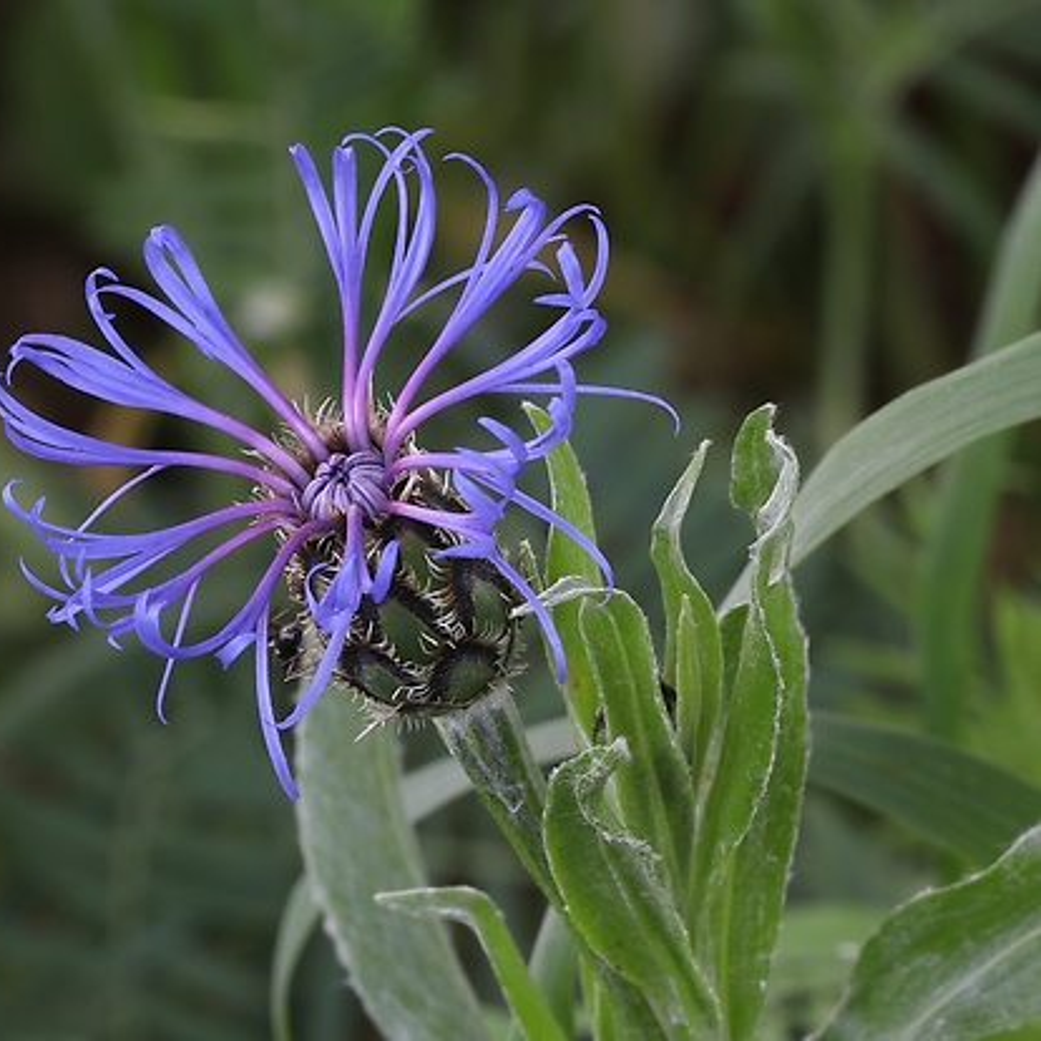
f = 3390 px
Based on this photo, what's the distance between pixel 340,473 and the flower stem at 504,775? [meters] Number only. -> 0.028
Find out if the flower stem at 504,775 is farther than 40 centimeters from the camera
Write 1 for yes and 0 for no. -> 0
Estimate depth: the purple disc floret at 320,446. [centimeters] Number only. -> 26.9
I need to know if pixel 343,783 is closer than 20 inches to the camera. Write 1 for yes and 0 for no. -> 1
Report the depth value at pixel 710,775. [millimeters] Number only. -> 281
